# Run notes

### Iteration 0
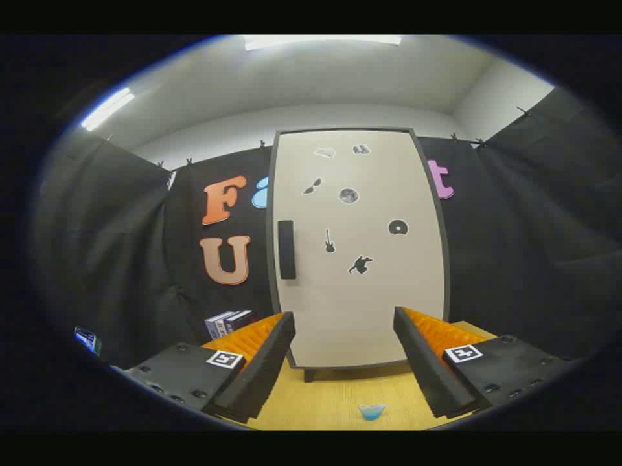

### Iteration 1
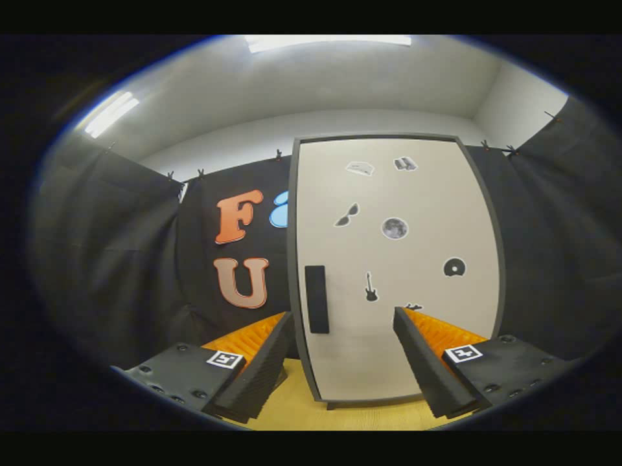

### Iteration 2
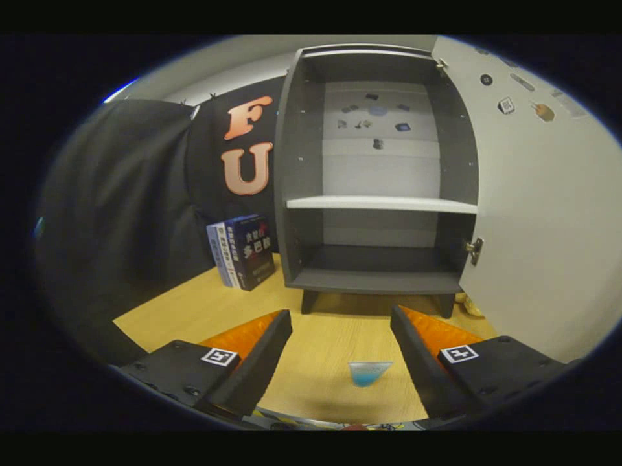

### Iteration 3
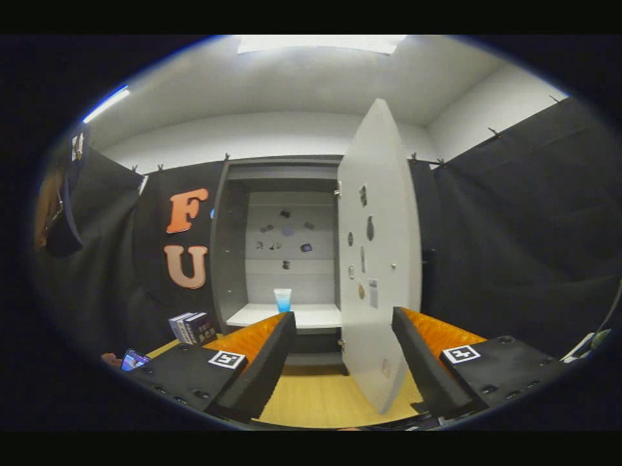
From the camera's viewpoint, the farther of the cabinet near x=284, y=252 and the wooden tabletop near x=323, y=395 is the cabinet.
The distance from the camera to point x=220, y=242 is 0.62 m.
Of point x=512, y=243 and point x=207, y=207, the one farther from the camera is point x=207, y=207.
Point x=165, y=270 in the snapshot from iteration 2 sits 1.11 m from the camera.
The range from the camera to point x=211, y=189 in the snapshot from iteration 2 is 1.14 m.
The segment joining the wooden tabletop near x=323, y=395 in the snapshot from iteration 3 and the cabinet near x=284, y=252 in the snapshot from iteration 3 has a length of 0.70 m.
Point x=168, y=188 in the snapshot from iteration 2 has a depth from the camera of 1.11 m.
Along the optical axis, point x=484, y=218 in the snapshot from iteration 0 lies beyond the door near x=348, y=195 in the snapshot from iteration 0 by 0.39 m.
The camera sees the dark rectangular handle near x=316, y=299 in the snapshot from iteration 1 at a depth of 0.33 m.
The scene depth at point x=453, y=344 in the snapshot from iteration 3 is 0.08 m.
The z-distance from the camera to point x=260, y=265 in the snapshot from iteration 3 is 0.95 m.
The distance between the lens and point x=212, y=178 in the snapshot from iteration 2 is 1.12 m.
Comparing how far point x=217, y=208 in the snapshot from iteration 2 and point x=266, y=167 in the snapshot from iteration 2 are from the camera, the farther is point x=217, y=208 in the snapshot from iteration 2.
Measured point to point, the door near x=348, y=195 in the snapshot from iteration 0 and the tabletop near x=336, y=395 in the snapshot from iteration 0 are 0.60 m apart.
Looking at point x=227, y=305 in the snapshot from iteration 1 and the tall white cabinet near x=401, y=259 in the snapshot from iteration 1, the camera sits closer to the tall white cabinet near x=401, y=259 in the snapshot from iteration 1.
